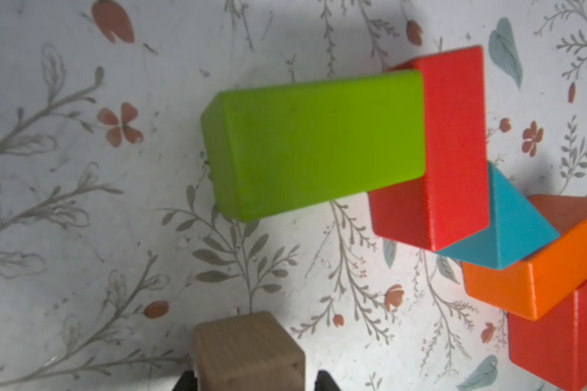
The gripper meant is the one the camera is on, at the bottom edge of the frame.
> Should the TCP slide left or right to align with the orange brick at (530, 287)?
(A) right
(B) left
A
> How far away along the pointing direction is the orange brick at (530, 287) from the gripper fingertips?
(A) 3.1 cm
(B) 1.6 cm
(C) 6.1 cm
A
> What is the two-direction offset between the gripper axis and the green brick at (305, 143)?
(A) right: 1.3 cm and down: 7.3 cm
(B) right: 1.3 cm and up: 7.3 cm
B
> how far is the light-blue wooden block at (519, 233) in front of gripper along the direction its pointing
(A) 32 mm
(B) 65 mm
A
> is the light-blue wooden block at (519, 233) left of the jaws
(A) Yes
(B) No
B
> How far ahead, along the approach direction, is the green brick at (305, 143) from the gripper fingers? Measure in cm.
1.1 cm
